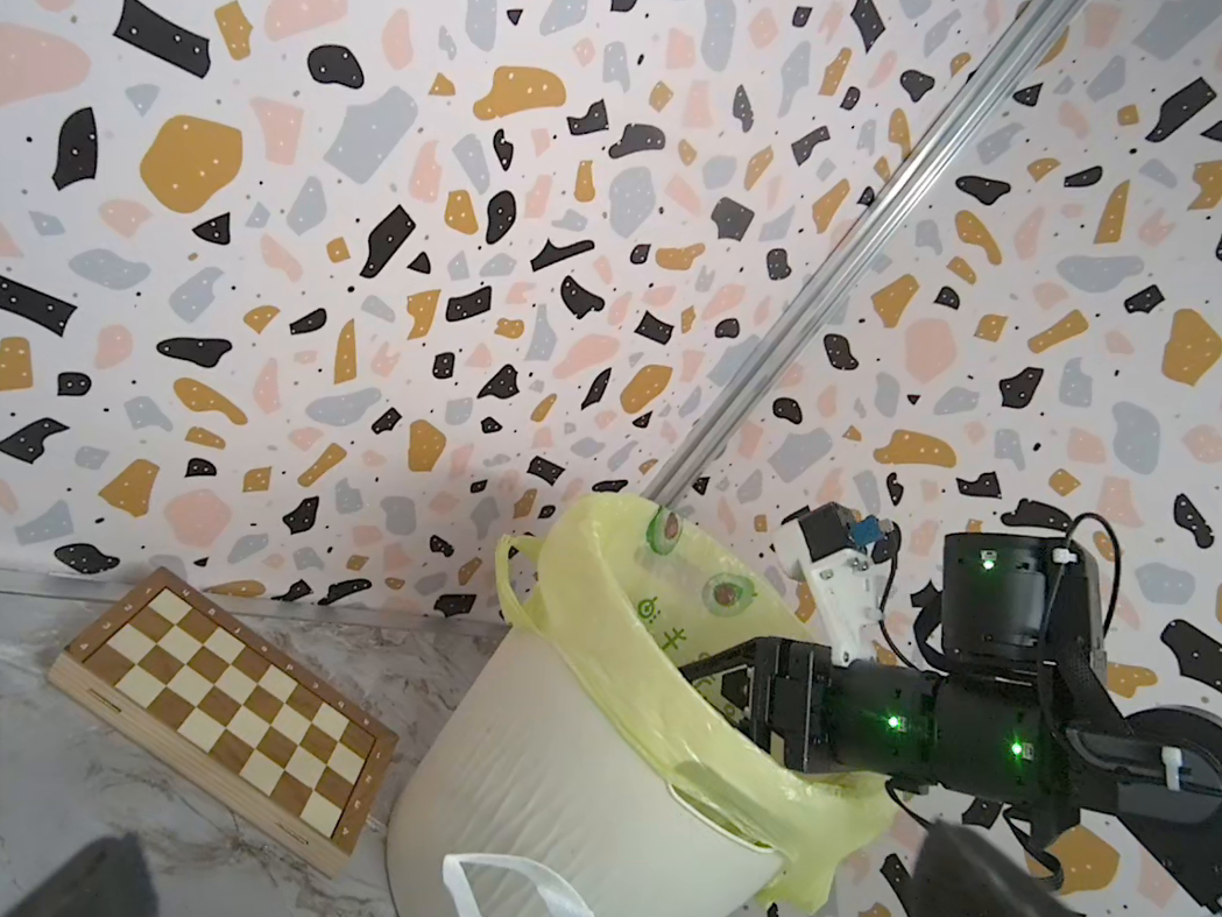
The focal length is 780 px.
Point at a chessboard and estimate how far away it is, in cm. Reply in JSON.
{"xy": [164, 668], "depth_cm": 56.4}
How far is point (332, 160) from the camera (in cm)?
54.1
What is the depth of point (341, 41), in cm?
49.8
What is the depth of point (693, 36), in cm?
61.9
